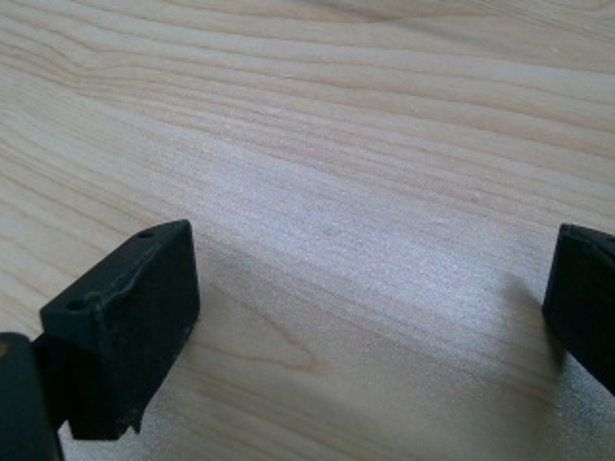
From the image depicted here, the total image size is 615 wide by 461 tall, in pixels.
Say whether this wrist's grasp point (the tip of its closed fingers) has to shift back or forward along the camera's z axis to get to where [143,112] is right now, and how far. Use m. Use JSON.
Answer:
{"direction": "forward", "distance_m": 0.020}

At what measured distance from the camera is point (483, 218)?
10.8cm

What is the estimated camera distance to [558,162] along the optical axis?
114 mm

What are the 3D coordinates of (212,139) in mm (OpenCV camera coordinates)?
(-28, -27, 125)

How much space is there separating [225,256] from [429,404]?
0.196 feet

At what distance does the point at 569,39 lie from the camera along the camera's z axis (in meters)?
0.136

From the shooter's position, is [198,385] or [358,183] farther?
[358,183]

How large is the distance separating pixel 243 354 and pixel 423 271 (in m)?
0.048

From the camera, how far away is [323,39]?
0.142 meters

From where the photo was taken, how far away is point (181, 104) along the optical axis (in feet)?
0.434

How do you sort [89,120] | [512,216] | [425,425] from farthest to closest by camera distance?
1. [89,120]
2. [512,216]
3. [425,425]

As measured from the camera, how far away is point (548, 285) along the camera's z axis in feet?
0.293

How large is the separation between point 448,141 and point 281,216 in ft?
0.176

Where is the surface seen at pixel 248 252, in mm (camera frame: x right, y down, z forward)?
(-15, 6, 108)

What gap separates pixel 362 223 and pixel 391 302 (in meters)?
0.022

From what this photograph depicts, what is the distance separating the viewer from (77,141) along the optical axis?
0.128m

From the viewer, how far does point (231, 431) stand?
90 millimetres

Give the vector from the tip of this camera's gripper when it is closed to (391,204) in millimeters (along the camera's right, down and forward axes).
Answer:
(6, -13, 0)

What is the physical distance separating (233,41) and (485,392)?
131 millimetres

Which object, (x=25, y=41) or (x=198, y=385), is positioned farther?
(x=25, y=41)

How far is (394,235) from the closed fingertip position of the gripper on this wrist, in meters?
0.009

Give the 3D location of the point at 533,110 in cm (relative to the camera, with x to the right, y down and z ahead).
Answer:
(6.9, -3.7, 12.3)

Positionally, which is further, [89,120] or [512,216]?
[89,120]

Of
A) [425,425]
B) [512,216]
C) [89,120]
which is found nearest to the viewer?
[425,425]

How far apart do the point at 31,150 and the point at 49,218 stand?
25 millimetres

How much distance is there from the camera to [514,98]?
12.6 cm

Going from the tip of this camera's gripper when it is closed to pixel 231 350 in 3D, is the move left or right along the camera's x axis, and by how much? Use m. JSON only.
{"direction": "left", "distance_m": 0.034}
